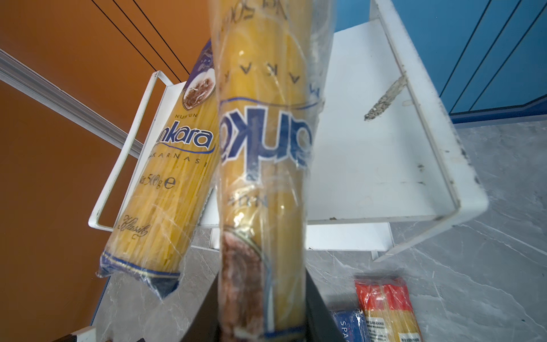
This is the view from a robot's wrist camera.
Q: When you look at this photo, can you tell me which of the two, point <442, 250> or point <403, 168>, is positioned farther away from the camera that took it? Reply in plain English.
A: It would be point <442, 250>.
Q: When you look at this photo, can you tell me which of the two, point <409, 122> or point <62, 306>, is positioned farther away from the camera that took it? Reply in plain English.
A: It would be point <62, 306>.
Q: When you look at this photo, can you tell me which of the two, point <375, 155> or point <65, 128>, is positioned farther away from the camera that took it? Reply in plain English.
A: It would be point <65, 128>.
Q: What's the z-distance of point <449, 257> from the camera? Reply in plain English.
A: I'd estimate 0.355 metres.
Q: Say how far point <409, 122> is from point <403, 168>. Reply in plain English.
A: Best guess: 0.036 metres.
